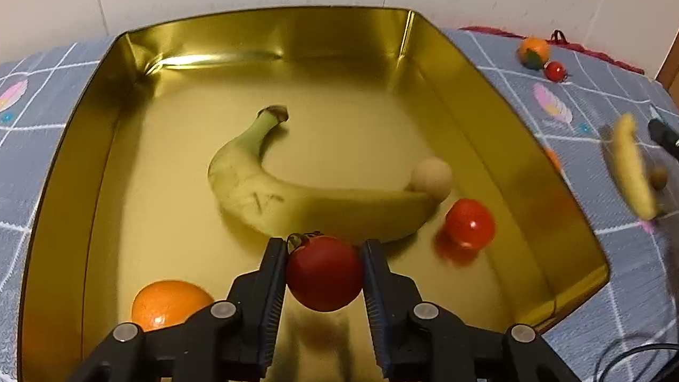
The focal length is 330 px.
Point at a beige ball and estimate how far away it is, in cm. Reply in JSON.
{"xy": [432, 179], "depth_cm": 18.6}
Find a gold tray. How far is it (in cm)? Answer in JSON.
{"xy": [271, 17], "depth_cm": 26.4}
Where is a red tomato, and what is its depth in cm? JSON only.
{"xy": [325, 277], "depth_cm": 10.5}
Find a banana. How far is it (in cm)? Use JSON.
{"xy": [271, 195], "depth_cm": 15.8}
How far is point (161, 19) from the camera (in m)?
0.378
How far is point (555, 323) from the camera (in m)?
0.096
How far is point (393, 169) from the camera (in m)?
0.215
